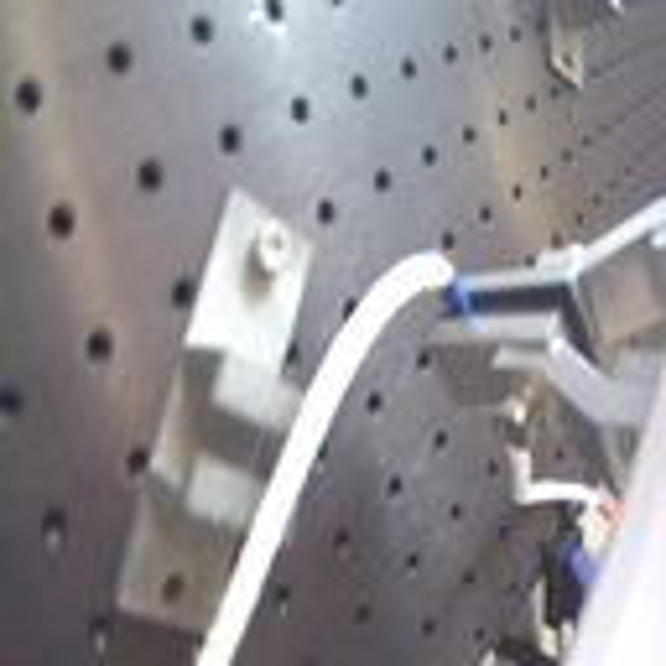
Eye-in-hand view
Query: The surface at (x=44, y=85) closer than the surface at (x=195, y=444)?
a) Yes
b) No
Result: a) Yes
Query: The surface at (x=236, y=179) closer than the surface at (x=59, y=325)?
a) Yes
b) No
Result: b) No
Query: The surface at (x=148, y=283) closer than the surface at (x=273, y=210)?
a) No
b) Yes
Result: b) Yes
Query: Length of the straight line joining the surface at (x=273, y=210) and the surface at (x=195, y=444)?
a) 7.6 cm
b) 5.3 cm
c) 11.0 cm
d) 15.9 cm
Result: b) 5.3 cm
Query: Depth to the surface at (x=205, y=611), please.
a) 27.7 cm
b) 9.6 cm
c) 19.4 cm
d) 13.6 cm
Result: d) 13.6 cm
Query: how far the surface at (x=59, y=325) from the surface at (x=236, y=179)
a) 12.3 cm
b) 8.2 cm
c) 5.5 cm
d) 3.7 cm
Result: c) 5.5 cm
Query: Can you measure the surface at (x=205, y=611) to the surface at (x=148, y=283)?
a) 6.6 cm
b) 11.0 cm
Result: a) 6.6 cm
